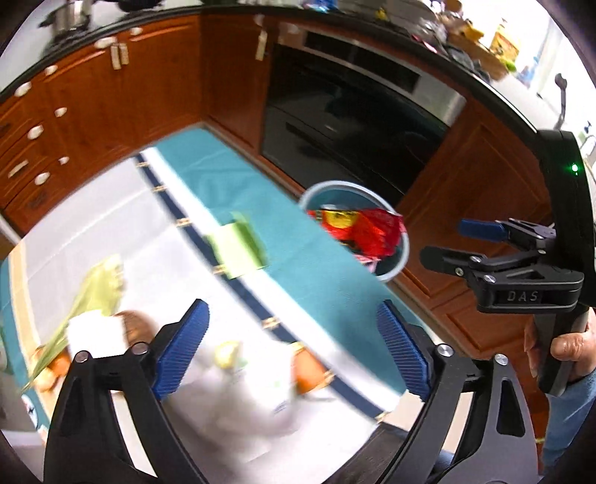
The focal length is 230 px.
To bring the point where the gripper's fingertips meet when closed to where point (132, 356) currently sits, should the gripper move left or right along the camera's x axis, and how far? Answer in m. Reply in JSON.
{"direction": "left", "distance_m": 0.060}

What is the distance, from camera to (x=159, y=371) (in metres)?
0.062

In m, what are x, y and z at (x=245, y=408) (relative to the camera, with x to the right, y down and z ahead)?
(-0.049, 0.178, 0.191)

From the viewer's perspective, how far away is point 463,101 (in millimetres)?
330

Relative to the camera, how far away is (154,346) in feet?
0.234

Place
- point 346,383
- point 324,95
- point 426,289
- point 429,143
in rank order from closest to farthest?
point 346,383 → point 429,143 → point 324,95 → point 426,289

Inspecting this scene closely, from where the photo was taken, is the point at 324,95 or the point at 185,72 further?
the point at 185,72

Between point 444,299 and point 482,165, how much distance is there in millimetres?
506

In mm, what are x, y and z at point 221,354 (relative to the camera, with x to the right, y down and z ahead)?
(-74, 122, 214)

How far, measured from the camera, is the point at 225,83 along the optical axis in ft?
2.677

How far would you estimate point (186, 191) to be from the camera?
12.88 inches

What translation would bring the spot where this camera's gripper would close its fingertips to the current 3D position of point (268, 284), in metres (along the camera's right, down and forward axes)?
(-0.029, 0.019, 0.146)

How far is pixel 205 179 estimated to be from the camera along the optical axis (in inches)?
13.69

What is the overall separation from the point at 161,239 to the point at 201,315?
22.1cm

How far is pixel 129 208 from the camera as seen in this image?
0.293 metres

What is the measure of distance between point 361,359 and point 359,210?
319 millimetres

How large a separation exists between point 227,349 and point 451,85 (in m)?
0.639

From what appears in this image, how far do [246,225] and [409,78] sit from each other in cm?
50.7

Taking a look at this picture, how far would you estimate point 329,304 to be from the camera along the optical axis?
10.90 inches

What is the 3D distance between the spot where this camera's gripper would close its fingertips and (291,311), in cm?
14.3

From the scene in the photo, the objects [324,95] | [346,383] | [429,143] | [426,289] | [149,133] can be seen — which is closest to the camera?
[346,383]

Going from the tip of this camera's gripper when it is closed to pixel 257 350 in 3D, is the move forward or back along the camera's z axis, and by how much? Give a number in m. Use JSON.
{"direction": "forward", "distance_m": 0.101}

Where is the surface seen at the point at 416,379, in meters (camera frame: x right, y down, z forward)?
(0.047, 0.052, 0.065)

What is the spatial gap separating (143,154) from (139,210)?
0.484ft

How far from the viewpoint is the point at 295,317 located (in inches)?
10.29

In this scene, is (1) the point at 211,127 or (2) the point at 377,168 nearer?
(2) the point at 377,168
